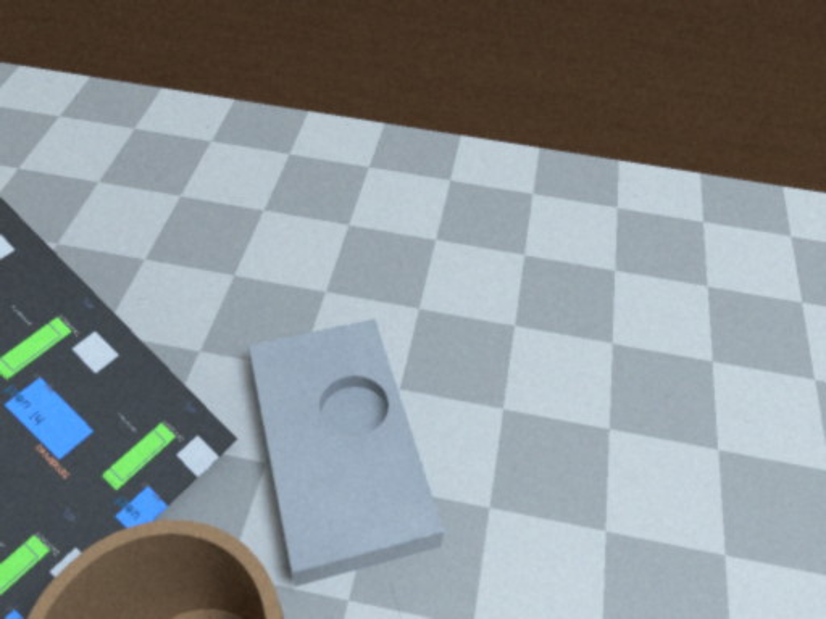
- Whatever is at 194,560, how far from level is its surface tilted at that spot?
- 88 degrees.
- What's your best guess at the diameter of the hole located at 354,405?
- 30 millimetres.
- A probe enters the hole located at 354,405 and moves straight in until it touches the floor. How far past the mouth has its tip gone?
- 9 millimetres.
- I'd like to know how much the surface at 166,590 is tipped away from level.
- 85 degrees.
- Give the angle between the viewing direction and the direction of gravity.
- 38 degrees.
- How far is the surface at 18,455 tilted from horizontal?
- 26 degrees.
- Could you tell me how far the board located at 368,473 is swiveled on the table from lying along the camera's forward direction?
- 19 degrees.
